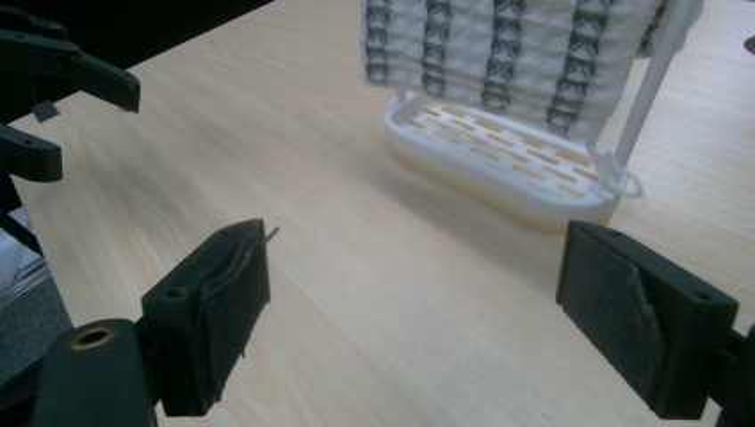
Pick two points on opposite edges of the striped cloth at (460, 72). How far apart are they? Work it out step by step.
Actual size ≈ 13.4 cm
Opposite edges: (365, 72), (627, 72)
Size in the image = 627 - 365 = 262 px
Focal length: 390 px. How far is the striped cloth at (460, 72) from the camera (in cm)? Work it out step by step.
Depth = focal length · actual size / size in the image = 390 · 13.4 / 262 = 19.9 cm
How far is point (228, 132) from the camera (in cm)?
34.4
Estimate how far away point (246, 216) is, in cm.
27.2
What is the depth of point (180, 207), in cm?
28.8
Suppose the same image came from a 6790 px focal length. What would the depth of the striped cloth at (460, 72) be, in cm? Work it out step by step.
Depth = focal length · actual size / size in the image = 6790 · 13.4 / 262 = 347.3 cm
